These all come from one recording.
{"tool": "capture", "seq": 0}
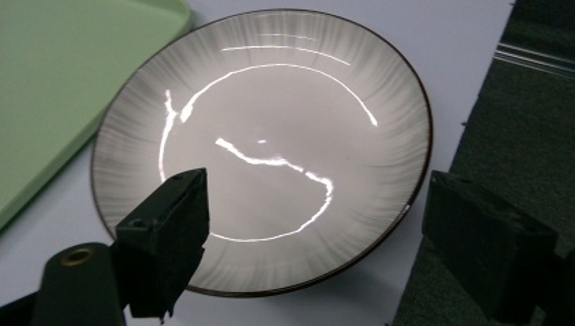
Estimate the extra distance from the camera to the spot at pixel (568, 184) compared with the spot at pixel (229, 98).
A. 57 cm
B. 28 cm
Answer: A
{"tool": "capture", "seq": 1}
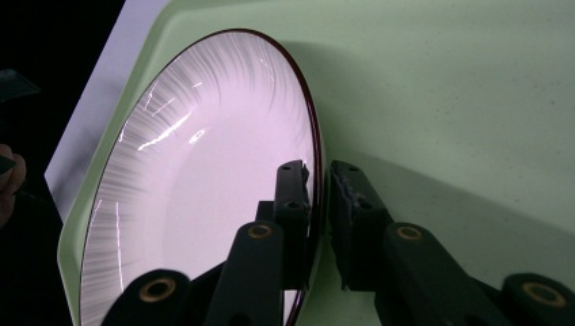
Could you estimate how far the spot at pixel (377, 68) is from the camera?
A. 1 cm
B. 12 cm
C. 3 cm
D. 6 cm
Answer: B
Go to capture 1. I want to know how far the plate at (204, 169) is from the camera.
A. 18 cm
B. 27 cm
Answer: A
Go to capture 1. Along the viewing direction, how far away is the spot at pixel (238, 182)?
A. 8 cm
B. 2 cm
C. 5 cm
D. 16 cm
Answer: D
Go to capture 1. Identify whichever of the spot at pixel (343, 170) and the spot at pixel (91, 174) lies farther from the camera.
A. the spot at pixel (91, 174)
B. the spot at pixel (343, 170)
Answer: A
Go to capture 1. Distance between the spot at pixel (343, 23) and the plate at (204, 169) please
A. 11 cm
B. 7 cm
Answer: A
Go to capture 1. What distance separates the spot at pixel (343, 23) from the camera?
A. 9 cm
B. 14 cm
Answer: B
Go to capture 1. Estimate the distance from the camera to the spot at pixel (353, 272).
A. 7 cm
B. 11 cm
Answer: A
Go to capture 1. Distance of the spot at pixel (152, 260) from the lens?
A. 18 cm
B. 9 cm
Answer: A
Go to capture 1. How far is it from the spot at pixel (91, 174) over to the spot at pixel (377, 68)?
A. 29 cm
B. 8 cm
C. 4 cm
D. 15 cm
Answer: A
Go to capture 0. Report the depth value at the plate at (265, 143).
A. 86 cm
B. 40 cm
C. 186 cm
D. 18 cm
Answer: D
